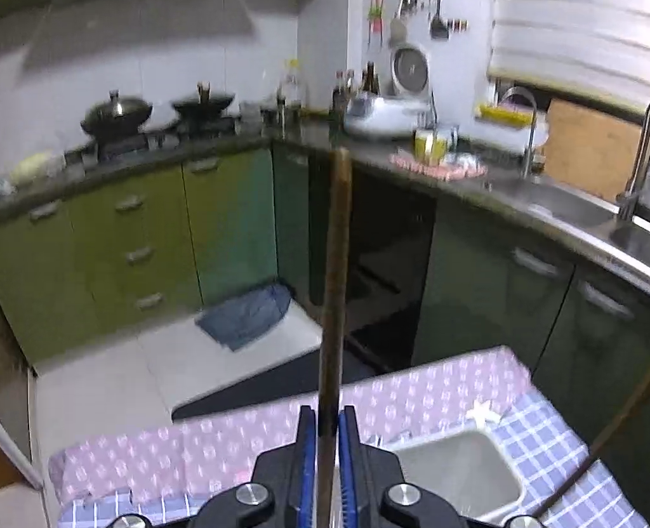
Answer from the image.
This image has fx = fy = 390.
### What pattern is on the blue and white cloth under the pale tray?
a checked pattern

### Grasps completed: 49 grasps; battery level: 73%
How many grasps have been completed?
49 grasps

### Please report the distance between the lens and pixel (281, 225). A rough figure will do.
~1770 millimetres

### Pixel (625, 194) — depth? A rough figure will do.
~832 millimetres

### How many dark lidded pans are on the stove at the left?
two

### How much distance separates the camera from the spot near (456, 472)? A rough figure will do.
~228 millimetres

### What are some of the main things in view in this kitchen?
green cabinets, pans, a sink, faucets, a cutting board, a pale tray, brown sticks

